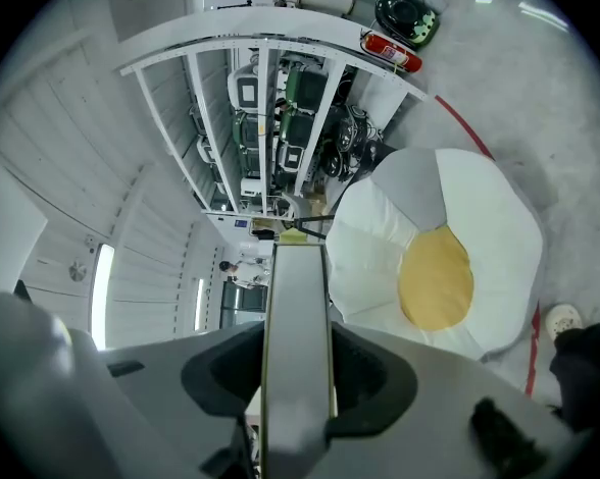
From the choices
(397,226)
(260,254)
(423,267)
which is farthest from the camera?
(260,254)

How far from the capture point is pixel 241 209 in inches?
89.19

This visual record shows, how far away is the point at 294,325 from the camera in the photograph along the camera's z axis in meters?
0.082

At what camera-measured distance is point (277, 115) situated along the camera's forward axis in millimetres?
1458

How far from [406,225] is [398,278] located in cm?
25.0

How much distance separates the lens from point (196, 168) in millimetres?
1584

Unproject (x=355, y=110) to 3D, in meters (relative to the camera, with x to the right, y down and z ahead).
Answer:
(0.471, -1.112, 1.083)

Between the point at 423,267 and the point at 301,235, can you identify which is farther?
the point at 301,235

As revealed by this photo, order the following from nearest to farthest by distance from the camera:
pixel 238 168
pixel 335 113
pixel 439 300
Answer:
1. pixel 439 300
2. pixel 335 113
3. pixel 238 168

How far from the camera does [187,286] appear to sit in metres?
2.922

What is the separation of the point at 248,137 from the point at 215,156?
36.1 cm

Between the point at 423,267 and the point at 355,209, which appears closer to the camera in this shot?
the point at 423,267

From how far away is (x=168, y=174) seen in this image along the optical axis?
199.1 cm

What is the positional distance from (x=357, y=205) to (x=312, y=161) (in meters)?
1.866

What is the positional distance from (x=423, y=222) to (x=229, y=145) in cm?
183.3

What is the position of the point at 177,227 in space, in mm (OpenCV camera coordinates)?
(-2579, -278, 2765)

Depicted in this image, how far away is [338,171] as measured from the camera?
146.0cm

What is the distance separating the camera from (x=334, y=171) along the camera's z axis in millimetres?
1496

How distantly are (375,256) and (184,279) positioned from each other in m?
3.827

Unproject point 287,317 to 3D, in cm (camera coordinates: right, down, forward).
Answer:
(-0.7, 4.6, 8.4)

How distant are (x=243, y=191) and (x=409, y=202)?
168.4 cm

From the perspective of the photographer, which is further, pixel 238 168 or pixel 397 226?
pixel 238 168

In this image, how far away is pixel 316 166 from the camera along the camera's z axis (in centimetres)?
230.6
